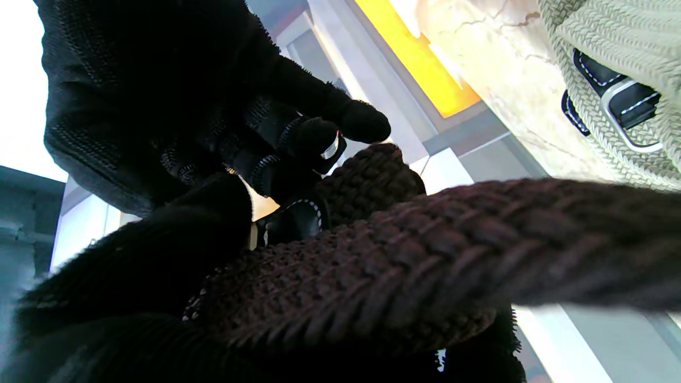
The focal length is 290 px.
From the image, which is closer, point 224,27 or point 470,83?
point 224,27

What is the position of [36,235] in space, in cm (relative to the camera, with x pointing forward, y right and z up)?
(158.4, -163.9, -18.7)

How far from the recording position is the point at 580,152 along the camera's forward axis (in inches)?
11.42

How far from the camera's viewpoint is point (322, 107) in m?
0.159

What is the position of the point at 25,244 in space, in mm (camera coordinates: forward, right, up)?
(1521, -1639, -228)

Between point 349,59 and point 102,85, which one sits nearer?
point 102,85

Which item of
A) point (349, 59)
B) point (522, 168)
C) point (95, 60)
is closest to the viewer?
point (95, 60)

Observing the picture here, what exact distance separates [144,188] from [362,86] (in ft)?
1.747

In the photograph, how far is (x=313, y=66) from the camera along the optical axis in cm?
64.2

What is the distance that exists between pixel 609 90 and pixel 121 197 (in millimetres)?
247

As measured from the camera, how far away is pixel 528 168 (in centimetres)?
40.8

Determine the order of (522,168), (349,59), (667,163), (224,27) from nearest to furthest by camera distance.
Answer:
(224,27) < (667,163) < (522,168) < (349,59)

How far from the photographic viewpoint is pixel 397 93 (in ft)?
1.742

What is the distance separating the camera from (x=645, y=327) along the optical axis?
0.305m

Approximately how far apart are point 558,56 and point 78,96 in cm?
25.5

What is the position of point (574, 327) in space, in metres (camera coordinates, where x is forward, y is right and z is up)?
(0.325, 0.274, -0.143)

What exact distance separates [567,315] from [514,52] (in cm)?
29.9

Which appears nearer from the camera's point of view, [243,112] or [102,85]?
[102,85]

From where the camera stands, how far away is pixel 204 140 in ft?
0.472

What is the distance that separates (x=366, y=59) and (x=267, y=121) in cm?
51.7

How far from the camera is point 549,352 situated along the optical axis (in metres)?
0.324

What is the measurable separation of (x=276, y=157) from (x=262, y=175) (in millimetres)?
12

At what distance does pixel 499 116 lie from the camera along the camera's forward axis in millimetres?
437
